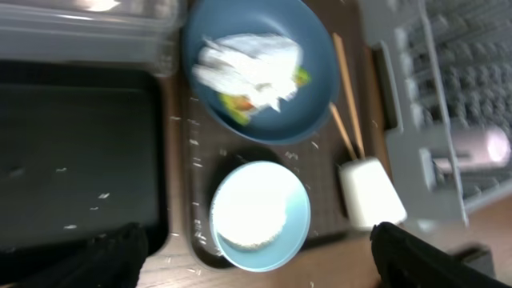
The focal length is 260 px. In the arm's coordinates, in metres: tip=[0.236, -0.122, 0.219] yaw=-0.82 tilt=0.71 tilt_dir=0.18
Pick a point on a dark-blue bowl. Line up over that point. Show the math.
Dark-blue bowl: pixel (221, 18)
Going straight down, the gripper lands at: (174, 195)
Offset right in the picture: about 0.043 m
Offset up in the picture: about 0.216 m
Picture right, in the arm's axes = (cos(yaw), sin(yaw)) = (cos(-0.82), sin(-0.82)) = (0.682, -0.731)
Picture up, in the arm's axes = (-sin(yaw), cos(yaw)) = (0.731, 0.682)
Move = offset right * picture right + offset up * picture up = 0.043 * (0.682, -0.731) + 0.216 * (0.731, 0.682) = (0.187, 0.116) m
New position = tip + move = (0.236, -0.122) + (0.187, 0.116) = (0.423, -0.006) m
Length of the move = sqrt(0.187^2 + 0.116^2) = 0.220 m
Lined up already (within 0.02 m)? 0.220 >= 0.02, so no
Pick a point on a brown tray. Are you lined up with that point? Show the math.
Brown tray: pixel (218, 150)
Going straight down, the gripper lands at: (174, 195)
Offset right in the picture: about 0.050 m
Offset up in the picture: about 0.054 m
Picture right, in the arm's axes = (cos(yaw), sin(yaw)) = (cos(-0.82), sin(-0.82)) = (0.682, -0.731)
Picture up, in the arm's axes = (-sin(yaw), cos(yaw)) = (0.731, 0.682)
Move = offset right * picture right + offset up * picture up = 0.050 * (0.682, -0.731) + 0.054 * (0.731, 0.682) = (0.074, 0.000) m
New position = tip + move = (0.236, -0.122) + (0.074, 0.000) = (0.310, -0.122) m
Length of the move = sqrt(0.074^2 + 0.000^2) = 0.074 m
Lined up (within 0.02 m)? 0.074 >= 0.02, so no
